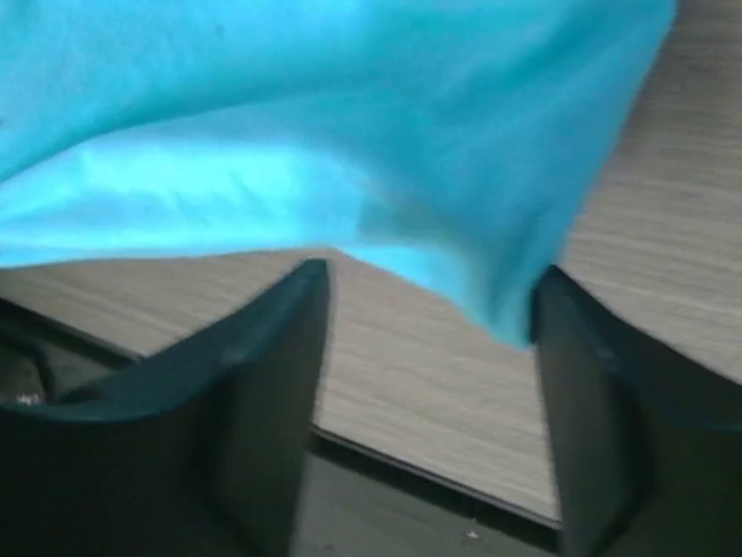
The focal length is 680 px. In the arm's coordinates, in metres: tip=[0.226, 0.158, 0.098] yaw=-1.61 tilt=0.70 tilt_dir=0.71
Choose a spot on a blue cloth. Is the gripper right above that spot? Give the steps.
Blue cloth: at (355, 14)
Spot straight below the gripper: (435, 266)
Offset right in the image ~ -0.059 m
Offset up in the image ~ 0.046 m
Image right, in the arm's axes = (cos(yaw), sin(yaw)) = (cos(-1.61), sin(-1.61)) = (-0.039, -0.999)
Image up, in the arm's axes = (-sin(yaw), cos(yaw)) = (0.999, -0.039)
Move = offset right * image right + offset up * image up = -0.059 * (-0.039, -0.999) + 0.046 * (0.999, -0.039) = (0.048, 0.057) m
Target = tip + move = (0.226, 0.158) + (0.048, 0.057) = (0.274, 0.215) m
Distance to move = sqrt(0.048**2 + 0.057**2) = 0.075 m
Lined up (within 0.02 m)? 0.075 >= 0.02, so no
